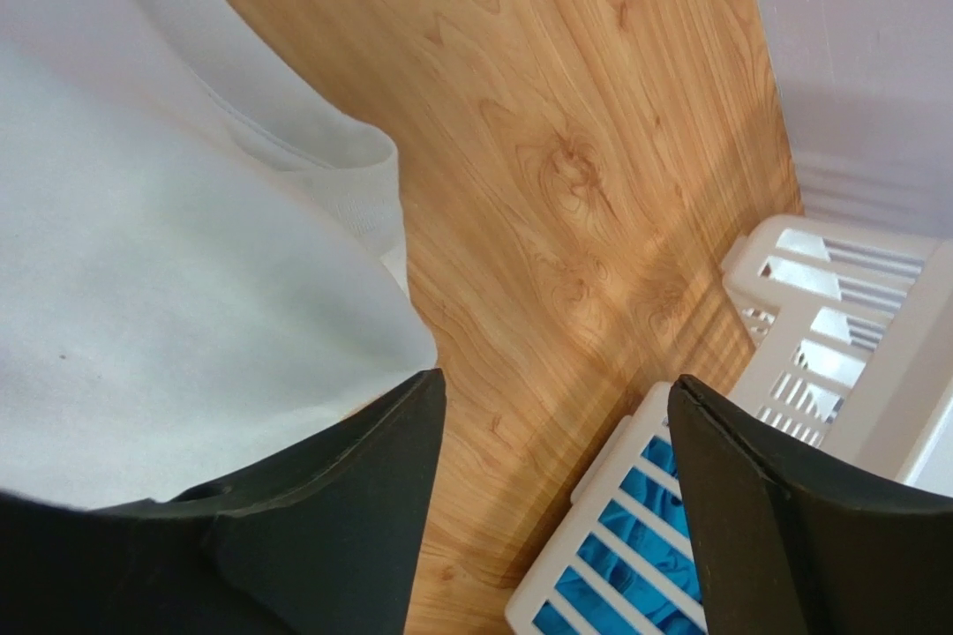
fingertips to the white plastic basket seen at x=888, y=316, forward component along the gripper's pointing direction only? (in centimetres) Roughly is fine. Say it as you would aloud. nine centimetres
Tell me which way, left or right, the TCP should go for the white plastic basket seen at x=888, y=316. right
